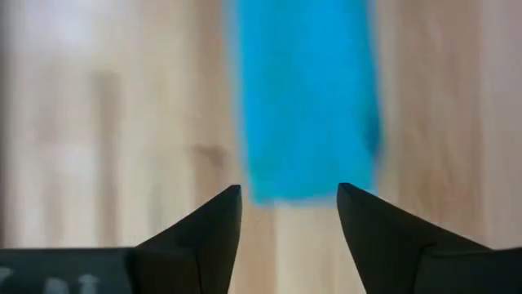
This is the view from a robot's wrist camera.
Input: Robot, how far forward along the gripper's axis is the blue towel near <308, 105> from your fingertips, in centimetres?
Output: approximately 8.9 cm
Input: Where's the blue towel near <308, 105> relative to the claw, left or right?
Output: right
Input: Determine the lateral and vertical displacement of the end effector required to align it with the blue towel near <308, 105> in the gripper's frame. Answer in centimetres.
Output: right 2.1 cm and up 2.1 cm
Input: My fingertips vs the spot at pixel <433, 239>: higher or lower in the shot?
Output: higher
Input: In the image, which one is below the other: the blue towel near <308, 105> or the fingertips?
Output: the fingertips
